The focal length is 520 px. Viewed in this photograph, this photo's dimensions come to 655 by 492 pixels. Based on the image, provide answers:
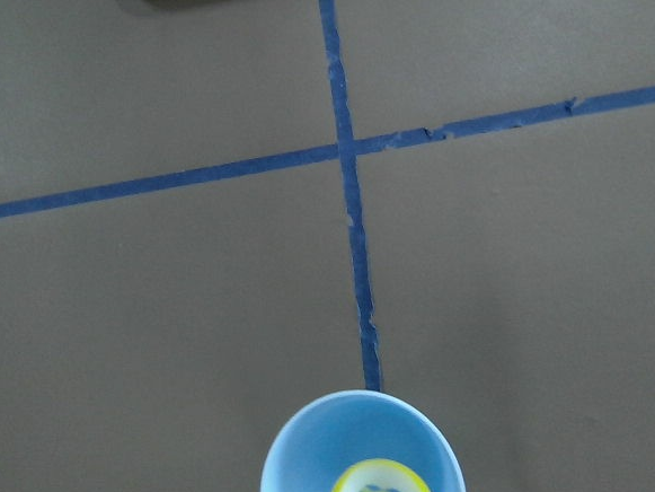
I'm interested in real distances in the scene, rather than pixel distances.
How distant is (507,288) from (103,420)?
245mm

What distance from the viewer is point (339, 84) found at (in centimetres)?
32.4

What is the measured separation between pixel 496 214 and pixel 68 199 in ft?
0.890

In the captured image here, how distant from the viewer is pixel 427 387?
277 millimetres

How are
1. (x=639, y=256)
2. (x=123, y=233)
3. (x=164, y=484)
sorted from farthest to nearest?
(x=123, y=233) > (x=164, y=484) > (x=639, y=256)

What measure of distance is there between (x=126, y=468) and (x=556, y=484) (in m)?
0.234

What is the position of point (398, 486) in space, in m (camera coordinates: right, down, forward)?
(0.022, 0.074, 0.159)

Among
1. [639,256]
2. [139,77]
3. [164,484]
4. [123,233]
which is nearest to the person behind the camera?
[639,256]

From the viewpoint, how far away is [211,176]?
12.96 inches

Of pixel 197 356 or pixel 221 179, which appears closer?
pixel 197 356

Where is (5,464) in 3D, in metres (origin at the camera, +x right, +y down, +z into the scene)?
(-0.194, 0.132, 0.317)

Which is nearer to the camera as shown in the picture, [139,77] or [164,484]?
[164,484]

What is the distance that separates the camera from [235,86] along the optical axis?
339 millimetres

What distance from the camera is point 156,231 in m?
0.329

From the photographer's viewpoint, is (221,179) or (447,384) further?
(221,179)

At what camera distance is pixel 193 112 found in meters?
0.342

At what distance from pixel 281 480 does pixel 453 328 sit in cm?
12.2

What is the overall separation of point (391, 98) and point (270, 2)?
11.0 cm

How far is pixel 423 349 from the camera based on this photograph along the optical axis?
0.281m

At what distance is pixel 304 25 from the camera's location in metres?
0.338

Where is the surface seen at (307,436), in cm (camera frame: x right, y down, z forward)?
(-0.9, 8.1, 22.2)

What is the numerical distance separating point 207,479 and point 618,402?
0.221 meters

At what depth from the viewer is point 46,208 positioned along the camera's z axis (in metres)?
0.349
